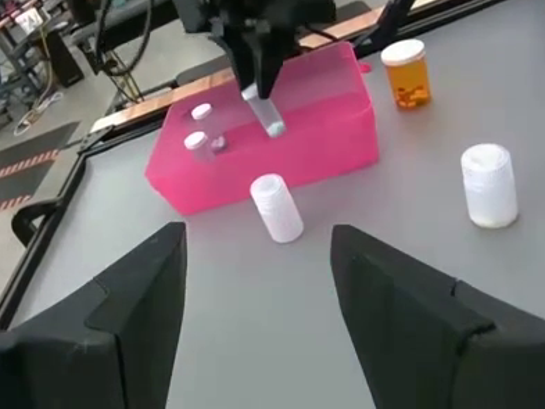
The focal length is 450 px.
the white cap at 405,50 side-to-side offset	Right 187 mm.
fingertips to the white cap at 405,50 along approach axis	398 mm.
